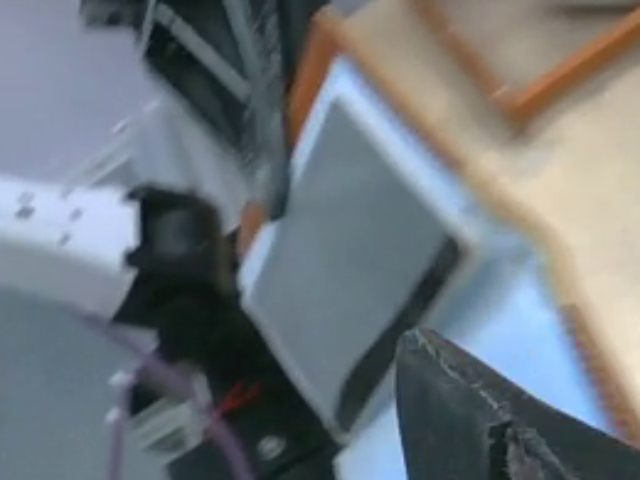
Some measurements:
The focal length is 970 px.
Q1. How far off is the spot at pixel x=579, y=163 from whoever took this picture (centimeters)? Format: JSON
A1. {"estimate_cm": 63}

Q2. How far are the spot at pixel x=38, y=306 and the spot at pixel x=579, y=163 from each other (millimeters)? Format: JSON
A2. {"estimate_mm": 453}

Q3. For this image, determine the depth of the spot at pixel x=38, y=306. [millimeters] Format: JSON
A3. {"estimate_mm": 808}

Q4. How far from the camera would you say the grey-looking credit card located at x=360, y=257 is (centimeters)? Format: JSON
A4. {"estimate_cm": 25}

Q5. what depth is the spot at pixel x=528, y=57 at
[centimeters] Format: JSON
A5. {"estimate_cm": 69}

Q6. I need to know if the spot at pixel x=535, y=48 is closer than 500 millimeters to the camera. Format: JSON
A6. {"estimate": false}

